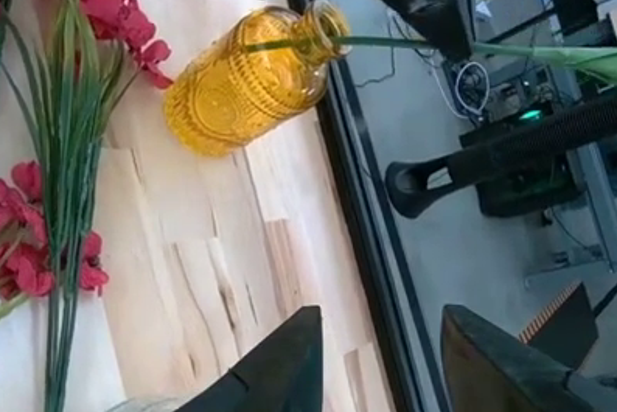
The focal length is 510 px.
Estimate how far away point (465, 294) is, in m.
2.385
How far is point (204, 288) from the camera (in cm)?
32.9
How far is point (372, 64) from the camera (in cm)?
225.1
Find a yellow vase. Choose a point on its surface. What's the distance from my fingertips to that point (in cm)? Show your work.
Where the fingertips would meet: pixel (386, 332), depth: about 10.9 cm
Yellow vase: pixel (240, 90), depth: about 29.9 cm
Forward = object depth - fingertip depth = 29.9 - 10.9 = 19.0 cm
Right of the fingertips: about -6.8 cm
Down from the fingertips: about -11.0 cm
Straight-line distance = sqrt(forward^2 + right^2 + down^2) = sqrt(19.0^2 + (-6.8)^2 + (-11.0)^2) = 23.0 cm
